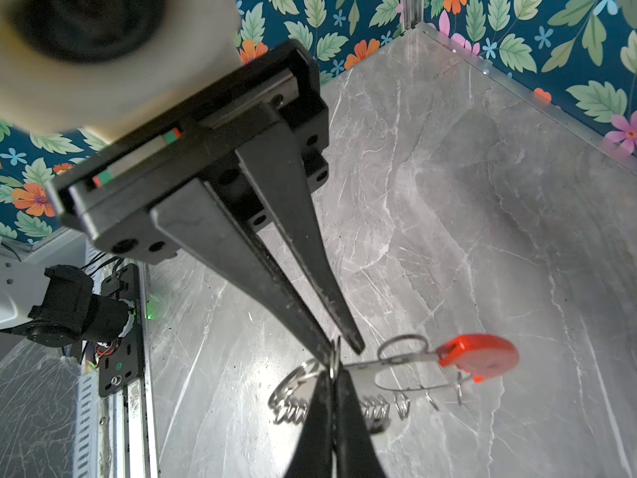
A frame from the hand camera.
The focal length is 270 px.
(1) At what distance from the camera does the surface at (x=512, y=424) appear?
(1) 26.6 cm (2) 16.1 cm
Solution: 1
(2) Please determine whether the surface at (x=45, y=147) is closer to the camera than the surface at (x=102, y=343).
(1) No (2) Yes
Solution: 1
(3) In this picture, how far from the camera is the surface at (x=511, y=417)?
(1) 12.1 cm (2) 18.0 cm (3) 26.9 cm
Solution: 3
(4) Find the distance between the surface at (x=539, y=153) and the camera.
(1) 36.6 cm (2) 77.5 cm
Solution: 1
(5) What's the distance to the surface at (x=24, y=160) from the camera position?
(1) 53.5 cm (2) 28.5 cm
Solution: 1
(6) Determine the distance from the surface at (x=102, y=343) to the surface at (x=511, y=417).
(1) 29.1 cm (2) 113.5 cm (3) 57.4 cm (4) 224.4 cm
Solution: 3
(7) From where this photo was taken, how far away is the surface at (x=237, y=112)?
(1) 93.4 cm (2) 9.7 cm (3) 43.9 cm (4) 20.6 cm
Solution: 2
